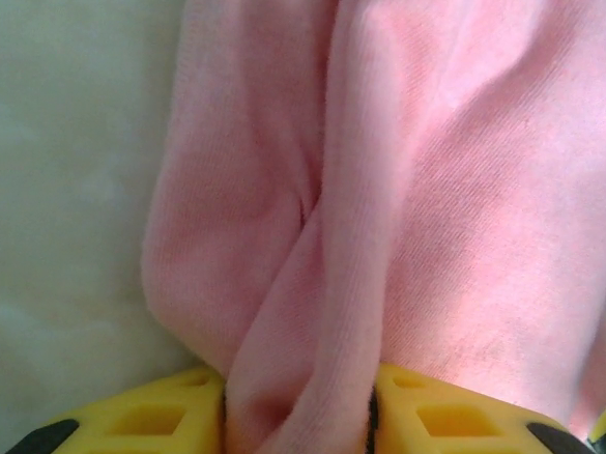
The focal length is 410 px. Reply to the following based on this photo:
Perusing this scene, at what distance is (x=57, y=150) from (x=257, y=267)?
0.130ft

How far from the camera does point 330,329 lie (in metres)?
0.067

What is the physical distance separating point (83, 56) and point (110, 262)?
0.036m

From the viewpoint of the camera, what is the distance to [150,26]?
0.232ft

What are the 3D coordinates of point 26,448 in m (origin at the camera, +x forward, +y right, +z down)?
(0.057, -0.039, 0.031)

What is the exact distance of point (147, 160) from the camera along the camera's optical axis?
2.95 inches

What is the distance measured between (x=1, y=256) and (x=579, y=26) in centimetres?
12.6

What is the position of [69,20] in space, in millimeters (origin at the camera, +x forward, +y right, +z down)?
(64, -37, -33)

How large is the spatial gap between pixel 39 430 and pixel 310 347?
0.144 ft

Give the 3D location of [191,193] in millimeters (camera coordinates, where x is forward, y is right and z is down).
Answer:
(73, -20, -6)

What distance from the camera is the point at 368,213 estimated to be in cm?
6.9

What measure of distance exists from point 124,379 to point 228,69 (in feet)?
0.209

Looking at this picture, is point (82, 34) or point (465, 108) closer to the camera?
point (82, 34)

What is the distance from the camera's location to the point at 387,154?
71 millimetres

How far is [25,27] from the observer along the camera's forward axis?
0.201 ft

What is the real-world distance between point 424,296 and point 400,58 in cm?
4.8

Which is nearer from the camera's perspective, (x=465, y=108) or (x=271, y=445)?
(x=271, y=445)

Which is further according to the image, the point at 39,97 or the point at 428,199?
the point at 428,199

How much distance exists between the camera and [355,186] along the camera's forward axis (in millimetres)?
69

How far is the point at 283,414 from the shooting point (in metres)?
0.071

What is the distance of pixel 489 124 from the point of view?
0.089 m
